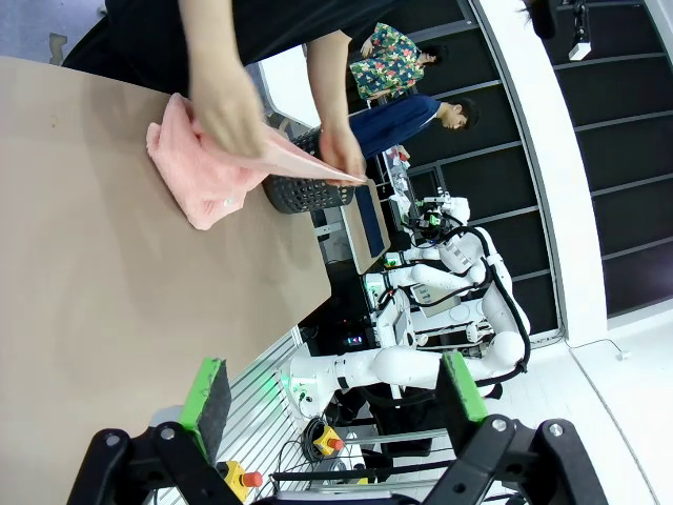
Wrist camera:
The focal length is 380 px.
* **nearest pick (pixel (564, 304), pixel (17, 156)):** Pixel (17, 156)
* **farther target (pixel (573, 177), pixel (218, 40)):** Pixel (573, 177)
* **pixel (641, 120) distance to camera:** 3.55m
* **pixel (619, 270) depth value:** 4.08m
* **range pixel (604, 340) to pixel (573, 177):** 2.17m
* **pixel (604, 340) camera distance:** 4.09m
